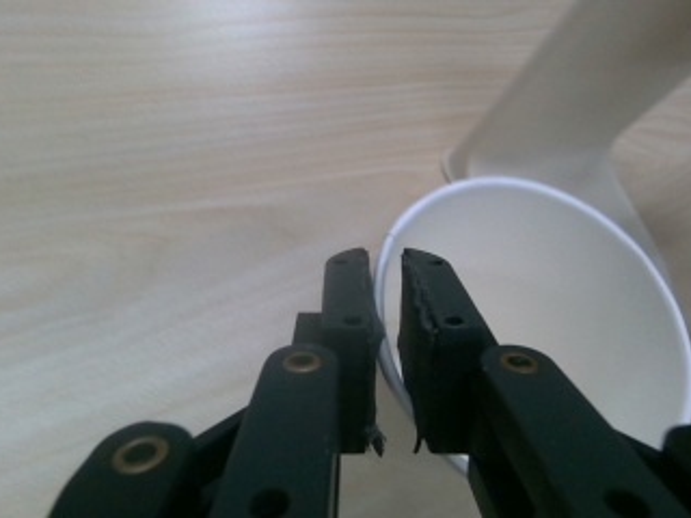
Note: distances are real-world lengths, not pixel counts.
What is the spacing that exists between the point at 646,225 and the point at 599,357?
0.550 ft

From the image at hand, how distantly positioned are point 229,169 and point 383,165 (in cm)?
7.4

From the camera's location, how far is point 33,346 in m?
0.156

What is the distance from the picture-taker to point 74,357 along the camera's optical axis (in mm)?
158

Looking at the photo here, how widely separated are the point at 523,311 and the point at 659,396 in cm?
5.6

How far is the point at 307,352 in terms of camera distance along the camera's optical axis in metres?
0.074

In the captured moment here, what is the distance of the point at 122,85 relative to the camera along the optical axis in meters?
0.207

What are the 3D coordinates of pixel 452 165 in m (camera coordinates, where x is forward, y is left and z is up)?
(0.239, -0.054, 0.048)

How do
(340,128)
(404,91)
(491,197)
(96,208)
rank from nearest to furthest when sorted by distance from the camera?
(491,197) < (96,208) < (340,128) < (404,91)

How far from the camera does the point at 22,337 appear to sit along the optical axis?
15.6cm

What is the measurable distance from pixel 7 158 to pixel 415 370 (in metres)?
0.182

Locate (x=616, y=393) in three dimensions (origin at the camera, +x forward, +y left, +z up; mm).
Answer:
(131, -76, -38)

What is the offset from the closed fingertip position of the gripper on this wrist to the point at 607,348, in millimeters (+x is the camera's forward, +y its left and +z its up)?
(26, -70, -19)

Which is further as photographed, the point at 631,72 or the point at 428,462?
the point at 631,72

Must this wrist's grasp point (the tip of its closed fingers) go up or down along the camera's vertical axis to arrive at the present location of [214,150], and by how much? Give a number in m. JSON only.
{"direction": "up", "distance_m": 0.056}

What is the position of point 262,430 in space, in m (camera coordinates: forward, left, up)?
(0.058, 0.010, -0.021)

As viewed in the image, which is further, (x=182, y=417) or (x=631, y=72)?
(x=631, y=72)

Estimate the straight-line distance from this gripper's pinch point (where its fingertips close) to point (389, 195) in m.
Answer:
0.118

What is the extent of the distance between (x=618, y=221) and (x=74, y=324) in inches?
10.28

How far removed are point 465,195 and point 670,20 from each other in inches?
4.91

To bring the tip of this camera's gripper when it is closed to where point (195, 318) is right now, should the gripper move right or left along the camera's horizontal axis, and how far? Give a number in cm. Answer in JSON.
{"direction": "left", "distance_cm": 6.4}

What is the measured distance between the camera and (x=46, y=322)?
0.160m

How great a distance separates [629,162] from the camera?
29.1 cm

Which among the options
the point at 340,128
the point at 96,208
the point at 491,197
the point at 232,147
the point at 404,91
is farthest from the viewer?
the point at 404,91

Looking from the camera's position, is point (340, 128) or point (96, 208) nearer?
point (96, 208)

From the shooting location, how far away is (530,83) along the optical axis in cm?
19.0

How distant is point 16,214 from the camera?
172 millimetres
